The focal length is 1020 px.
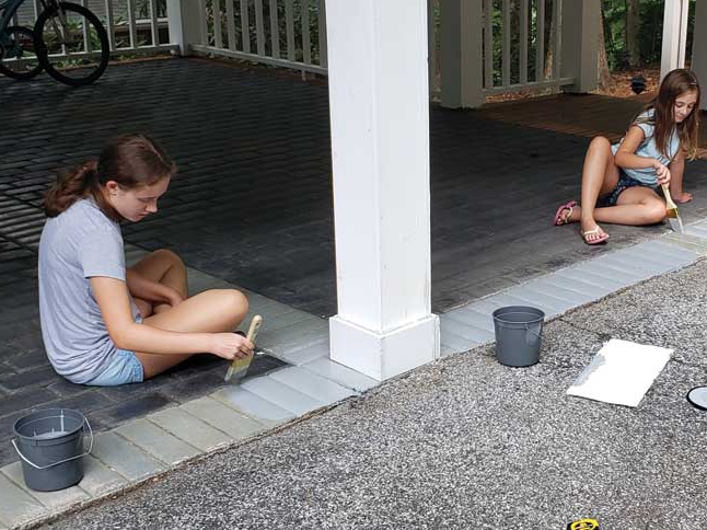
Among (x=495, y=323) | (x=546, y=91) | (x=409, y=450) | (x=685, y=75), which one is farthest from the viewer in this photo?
(x=546, y=91)

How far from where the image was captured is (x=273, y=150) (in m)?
6.21

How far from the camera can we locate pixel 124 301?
2.88m

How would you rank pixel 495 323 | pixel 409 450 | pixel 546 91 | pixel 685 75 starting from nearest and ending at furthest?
pixel 409 450, pixel 495 323, pixel 685 75, pixel 546 91

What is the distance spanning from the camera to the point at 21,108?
298 inches

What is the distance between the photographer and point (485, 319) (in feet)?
11.9

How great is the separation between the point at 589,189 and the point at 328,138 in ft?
8.21

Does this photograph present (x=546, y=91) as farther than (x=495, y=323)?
Yes

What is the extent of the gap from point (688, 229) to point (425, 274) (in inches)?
75.1

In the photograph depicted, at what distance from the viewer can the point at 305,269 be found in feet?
13.7

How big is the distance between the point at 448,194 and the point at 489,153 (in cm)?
96

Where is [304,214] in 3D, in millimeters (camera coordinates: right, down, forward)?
(-235, -246, 4938)

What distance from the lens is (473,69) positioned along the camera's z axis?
7.28 metres

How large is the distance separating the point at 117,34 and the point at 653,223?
9159mm

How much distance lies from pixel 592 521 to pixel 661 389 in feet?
2.86

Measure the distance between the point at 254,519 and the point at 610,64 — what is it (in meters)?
14.7

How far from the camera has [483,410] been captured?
2.97 meters

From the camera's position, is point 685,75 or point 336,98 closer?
point 336,98

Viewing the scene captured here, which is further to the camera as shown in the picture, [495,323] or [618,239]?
[618,239]

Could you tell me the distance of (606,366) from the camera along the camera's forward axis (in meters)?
3.23

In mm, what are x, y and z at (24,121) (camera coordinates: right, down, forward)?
(-2296, -1006, 7141)

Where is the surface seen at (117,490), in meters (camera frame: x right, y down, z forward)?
(-0.58, 0.56, 2.56)

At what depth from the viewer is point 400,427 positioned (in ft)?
9.45
